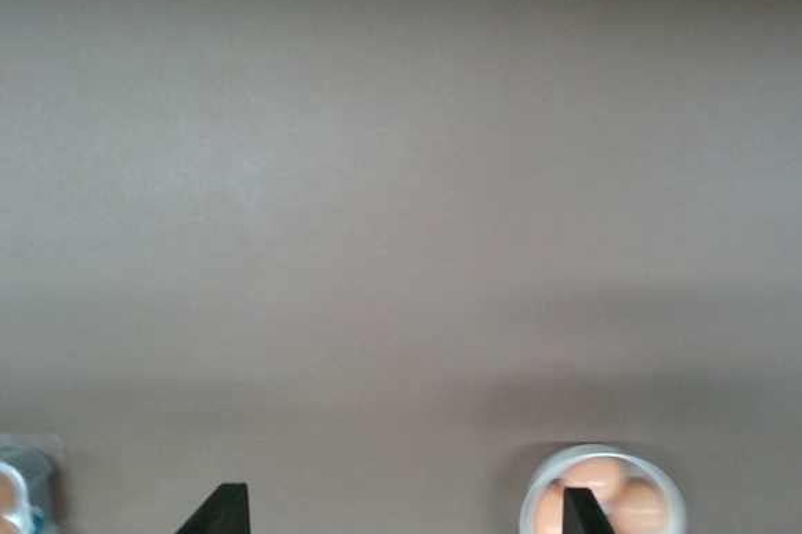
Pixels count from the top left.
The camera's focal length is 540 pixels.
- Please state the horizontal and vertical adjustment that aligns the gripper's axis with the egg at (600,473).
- 13.0 cm to the right and 9.6 cm down
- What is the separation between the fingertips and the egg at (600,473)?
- ~28.0 cm
